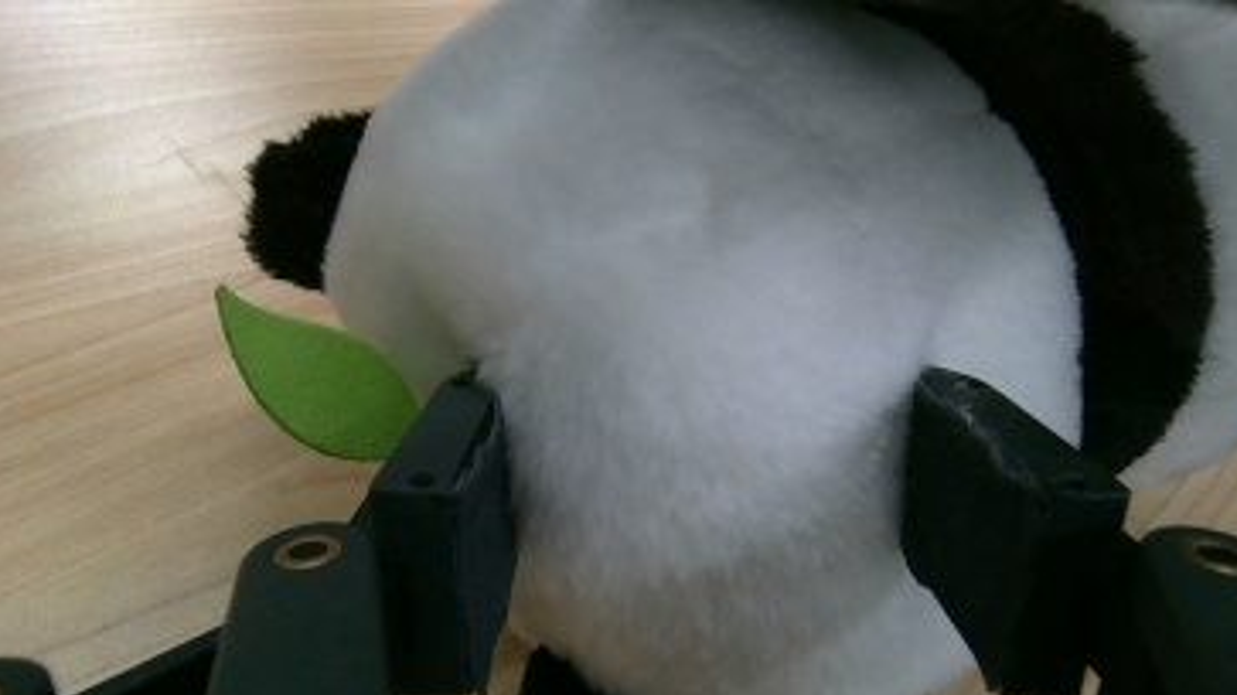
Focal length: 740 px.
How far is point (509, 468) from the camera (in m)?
0.093
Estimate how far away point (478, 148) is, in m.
0.092
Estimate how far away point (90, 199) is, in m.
0.183
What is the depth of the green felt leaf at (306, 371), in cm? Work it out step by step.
Actual span ~ 1.8 cm
Edges: (280, 424), (329, 327)
Span in pixels = sqrt((329 - 280)**2 + (424 - 327)**2) = 109 px
Distance from the camera = focal length * actual span / span in pixels = 740 * 1.8 / 109 = 12.2 cm
